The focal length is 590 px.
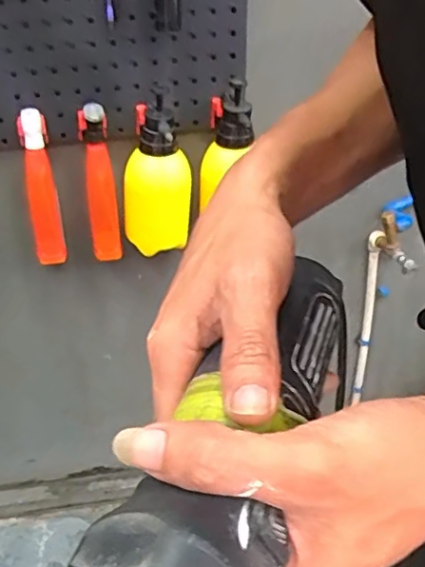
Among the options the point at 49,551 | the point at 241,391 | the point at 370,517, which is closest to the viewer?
the point at 370,517

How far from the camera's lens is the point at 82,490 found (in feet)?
4.914

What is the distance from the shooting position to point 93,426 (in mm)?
1429

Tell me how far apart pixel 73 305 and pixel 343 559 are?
1221 millimetres

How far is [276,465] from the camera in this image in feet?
0.670

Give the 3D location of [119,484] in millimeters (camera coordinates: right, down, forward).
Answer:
(-254, 552, 1541)

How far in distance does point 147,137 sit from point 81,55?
18.4cm

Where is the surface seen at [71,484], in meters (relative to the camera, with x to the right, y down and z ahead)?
(-0.375, 0.537, 1.489)

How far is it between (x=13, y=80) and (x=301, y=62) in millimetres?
520

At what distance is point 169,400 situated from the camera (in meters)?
0.281

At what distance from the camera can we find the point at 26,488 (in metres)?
1.427

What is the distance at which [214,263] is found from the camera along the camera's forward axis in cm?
27.9

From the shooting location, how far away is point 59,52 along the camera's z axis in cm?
109.0

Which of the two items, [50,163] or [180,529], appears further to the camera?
[50,163]

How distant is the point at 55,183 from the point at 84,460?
0.727 meters

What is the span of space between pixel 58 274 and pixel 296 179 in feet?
3.587

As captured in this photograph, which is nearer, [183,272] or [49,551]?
[183,272]

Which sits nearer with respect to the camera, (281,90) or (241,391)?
(241,391)

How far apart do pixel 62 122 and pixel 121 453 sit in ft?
3.350

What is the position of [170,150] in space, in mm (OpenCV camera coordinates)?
(-81, -240, 1133)

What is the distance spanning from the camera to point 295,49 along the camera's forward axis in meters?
1.143

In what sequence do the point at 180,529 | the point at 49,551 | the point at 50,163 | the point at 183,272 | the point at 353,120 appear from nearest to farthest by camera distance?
the point at 180,529 → the point at 183,272 → the point at 353,120 → the point at 50,163 → the point at 49,551

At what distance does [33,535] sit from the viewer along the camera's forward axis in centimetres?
137.1
